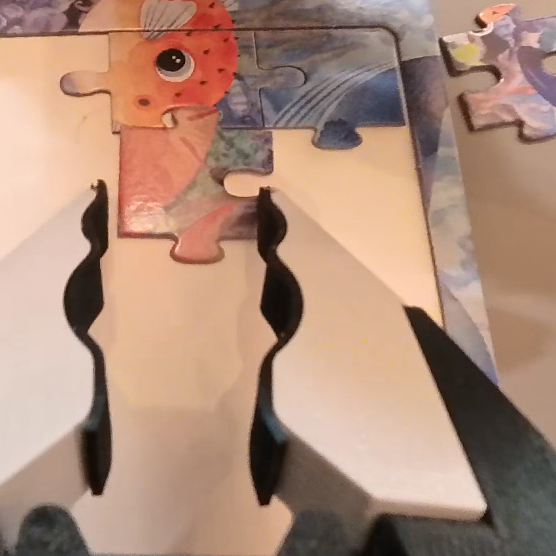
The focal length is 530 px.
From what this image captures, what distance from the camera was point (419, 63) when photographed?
0.179 m

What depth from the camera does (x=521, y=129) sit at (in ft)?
0.610

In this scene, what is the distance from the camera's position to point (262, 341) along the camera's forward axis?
0.156m

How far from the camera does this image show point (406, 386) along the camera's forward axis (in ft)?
0.272

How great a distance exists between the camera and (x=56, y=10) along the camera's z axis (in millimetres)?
152

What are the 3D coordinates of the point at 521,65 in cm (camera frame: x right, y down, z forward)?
(7.8, -7.2, 18.8)

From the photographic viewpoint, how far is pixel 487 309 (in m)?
0.175

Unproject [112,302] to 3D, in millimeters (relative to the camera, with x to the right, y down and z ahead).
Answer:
(-49, 7, 146)

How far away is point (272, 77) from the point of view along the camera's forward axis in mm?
167

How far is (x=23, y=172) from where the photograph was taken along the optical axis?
14.4 centimetres

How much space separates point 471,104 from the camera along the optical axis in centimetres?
18.3
